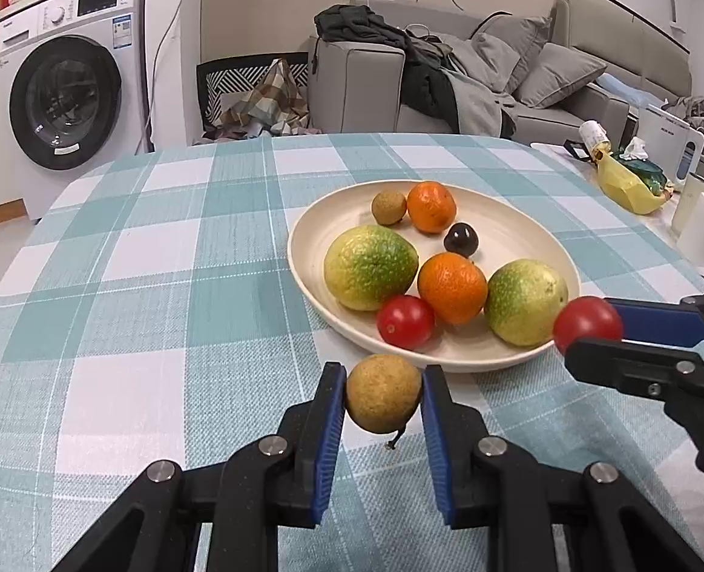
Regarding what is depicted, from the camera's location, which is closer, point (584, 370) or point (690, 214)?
point (584, 370)

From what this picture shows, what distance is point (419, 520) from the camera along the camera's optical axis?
0.13 meters

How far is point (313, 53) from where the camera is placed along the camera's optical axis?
56.20 inches

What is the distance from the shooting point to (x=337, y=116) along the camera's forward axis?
1108 millimetres

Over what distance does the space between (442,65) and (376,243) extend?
1263mm

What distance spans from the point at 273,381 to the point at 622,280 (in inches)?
11.63

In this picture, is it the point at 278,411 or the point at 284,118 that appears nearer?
the point at 278,411

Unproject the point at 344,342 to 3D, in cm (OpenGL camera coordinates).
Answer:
(-0.5, -3.1, -20.7)

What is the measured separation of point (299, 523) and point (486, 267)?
23.2cm

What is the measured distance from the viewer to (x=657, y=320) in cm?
12.1

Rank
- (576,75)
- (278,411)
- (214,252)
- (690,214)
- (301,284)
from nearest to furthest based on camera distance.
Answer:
1. (278,411)
2. (301,284)
3. (214,252)
4. (690,214)
5. (576,75)

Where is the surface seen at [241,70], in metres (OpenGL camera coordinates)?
(-0.532, 0.985, -1.459)

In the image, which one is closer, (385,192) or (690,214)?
(385,192)

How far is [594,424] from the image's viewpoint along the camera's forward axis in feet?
0.53

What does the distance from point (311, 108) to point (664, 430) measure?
1692 millimetres

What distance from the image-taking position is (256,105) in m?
1.46

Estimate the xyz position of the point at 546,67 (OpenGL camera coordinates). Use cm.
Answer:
(84.1, 96.8, -126.6)

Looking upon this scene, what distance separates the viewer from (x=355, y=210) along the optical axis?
298 mm

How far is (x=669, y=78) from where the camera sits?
71.97 inches

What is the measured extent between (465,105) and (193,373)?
3.905ft

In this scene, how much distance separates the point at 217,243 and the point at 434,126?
1054 millimetres

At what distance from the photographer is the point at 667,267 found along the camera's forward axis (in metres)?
0.29

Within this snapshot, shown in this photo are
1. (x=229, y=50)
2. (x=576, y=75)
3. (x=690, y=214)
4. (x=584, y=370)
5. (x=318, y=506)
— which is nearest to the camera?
(x=318, y=506)
